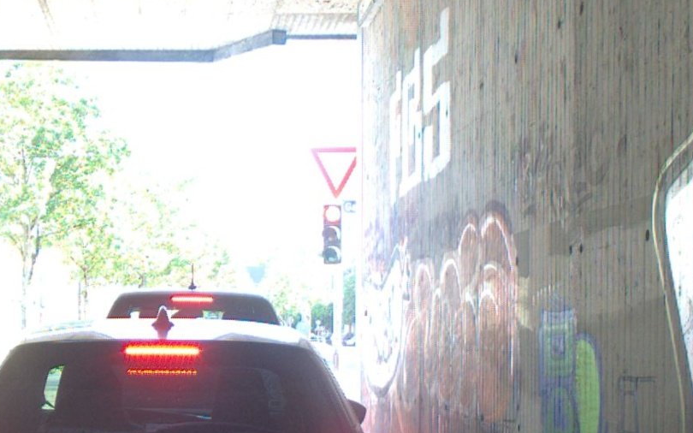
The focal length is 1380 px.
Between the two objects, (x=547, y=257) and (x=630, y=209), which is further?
(x=547, y=257)

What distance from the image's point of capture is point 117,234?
6019 centimetres

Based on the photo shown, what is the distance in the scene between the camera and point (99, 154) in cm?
5762

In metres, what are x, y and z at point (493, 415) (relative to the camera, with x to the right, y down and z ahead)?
(1.00, 1.30, 9.51)

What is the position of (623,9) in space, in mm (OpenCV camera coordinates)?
(1338, -950, 6967)

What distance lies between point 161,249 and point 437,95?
65332mm

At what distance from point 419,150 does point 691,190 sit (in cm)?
640

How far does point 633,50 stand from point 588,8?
75 centimetres

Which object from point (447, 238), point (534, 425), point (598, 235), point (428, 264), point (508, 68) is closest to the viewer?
point (598, 235)

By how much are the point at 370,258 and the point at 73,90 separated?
42785 millimetres

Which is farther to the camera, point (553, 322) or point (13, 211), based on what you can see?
point (13, 211)

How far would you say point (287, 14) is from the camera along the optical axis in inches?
623

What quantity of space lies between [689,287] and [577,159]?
5.82 ft

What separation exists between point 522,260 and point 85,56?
10.00 meters

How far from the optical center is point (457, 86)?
35.7 feet

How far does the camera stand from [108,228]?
5983 centimetres

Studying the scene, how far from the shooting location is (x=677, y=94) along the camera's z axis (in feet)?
20.6

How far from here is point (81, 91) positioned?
58.0 meters

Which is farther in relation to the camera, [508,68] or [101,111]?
[101,111]

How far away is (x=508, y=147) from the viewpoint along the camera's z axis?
924 centimetres

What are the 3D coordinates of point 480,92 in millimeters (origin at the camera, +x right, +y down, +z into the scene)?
(948, -836, 10090)

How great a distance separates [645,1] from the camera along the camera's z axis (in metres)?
6.72

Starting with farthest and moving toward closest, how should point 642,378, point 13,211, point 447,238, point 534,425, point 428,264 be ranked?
point 13,211 → point 428,264 → point 447,238 → point 534,425 → point 642,378
